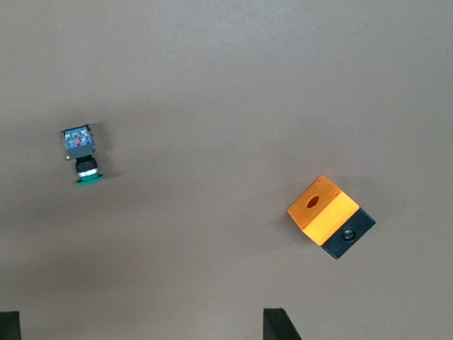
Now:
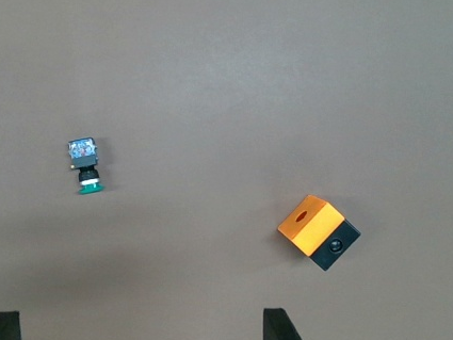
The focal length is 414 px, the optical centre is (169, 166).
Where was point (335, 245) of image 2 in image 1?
[348, 234]
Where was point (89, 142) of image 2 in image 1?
[84, 131]
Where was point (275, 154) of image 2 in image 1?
[286, 134]
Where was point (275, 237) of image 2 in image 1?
[284, 219]
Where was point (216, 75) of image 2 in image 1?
[220, 49]
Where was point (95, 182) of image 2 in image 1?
[93, 173]
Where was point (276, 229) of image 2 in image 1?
[286, 212]
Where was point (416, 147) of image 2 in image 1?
[441, 121]
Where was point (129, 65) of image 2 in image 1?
[122, 42]
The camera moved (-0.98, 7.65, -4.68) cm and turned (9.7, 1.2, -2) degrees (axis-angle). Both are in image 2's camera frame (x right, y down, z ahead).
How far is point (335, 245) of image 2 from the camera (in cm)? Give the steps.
Match in image 1: (348, 234)
Lens distortion: small
Without the rotation = (348, 234) rotated by (-9.7, -1.2, 2) degrees = (342, 314)
Disparity in y = 314 − 245 = 69 px
Pixels from centre = 314 − 166 = 148 px
Depth = (focal length × move down − pixels from centre × move ahead) / disparity = (414 × 7.65 − 148 × (-4.68)) / 69 = (3167.1 − (-692.64)) / 69 = 3859.74 / 69 = 55.9 cm
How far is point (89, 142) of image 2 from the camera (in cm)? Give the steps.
Match in image 1: (84, 131)
Lens distortion: small
Without the rotation = (84, 131) rotated by (-9.7, -1.2, 2) degrees = (75, 198)
Disparity in y = 198 − 142 = 56 px
Pixels from centre = 198 − 166 = 32 px
Depth = (focal length × move down − pixels from centre × move ahead) / disparity = (414 × 7.65 − 32 × (-4.68)) / 56 = (3167.1 − (-149.76)) / 56 = 3316.86 / 56 = 59.2 cm
